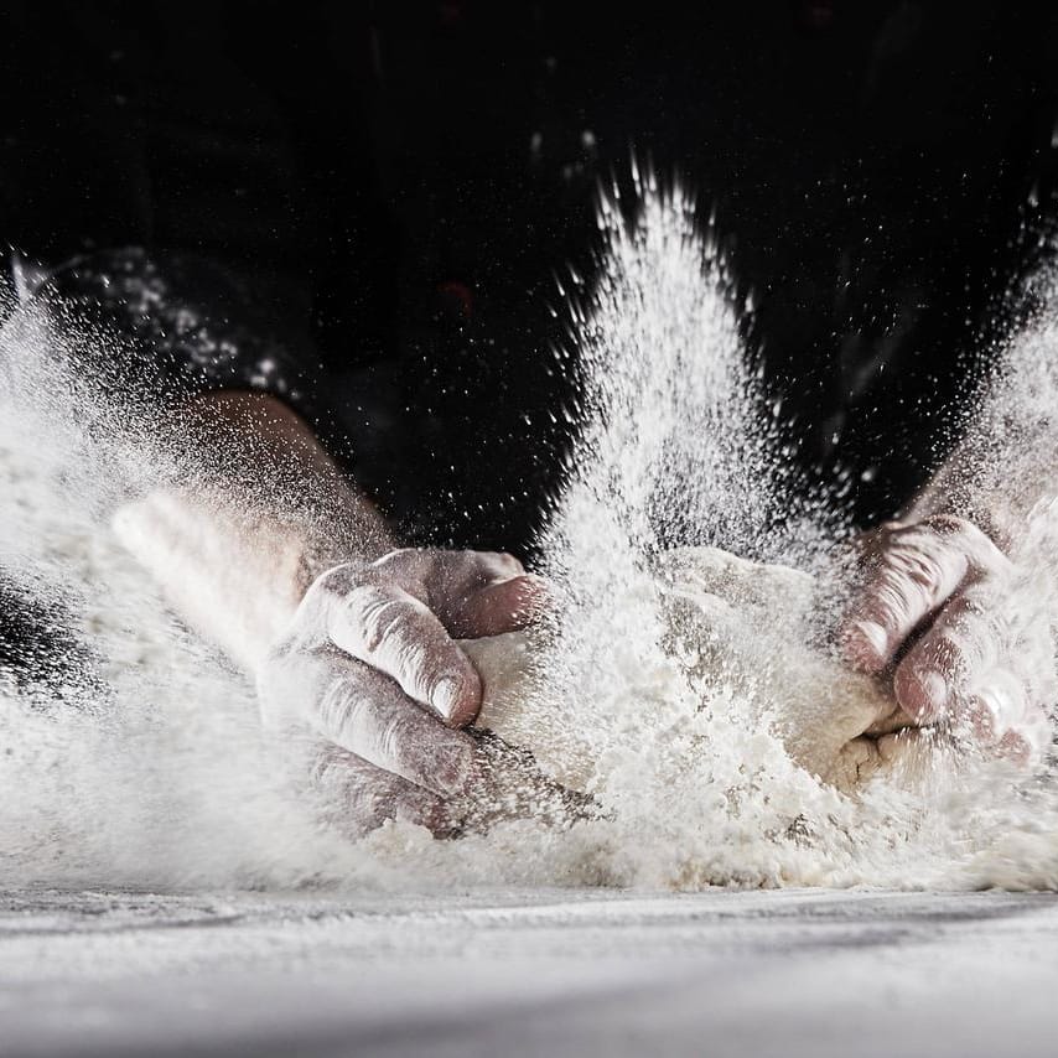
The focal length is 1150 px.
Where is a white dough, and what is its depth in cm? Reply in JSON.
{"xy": [722, 655], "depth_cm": 42.7}
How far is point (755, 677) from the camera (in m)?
0.425
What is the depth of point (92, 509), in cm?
55.3
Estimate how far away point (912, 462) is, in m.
0.559
